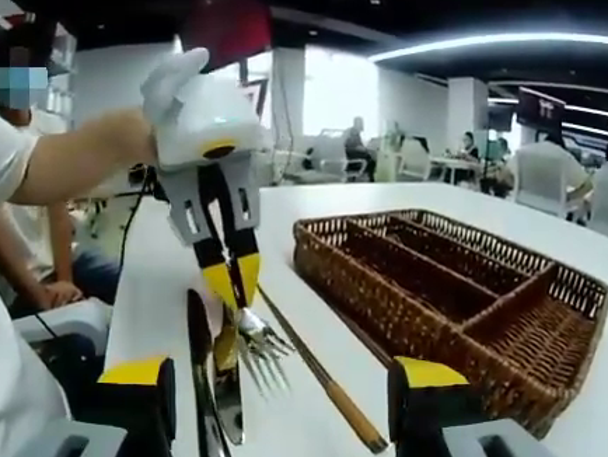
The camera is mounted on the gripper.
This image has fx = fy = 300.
* **distance from the fork near (x=258, y=351) to the surface at (x=334, y=80):** 4.665 meters
* **depth at the fork near (x=258, y=351):** 0.213 meters
* **less depth (the surface at (x=334, y=80) vs the surface at (x=259, y=366)):** the surface at (x=259, y=366)
* **farther target (the surface at (x=334, y=403), the surface at (x=210, y=161)):** the surface at (x=210, y=161)
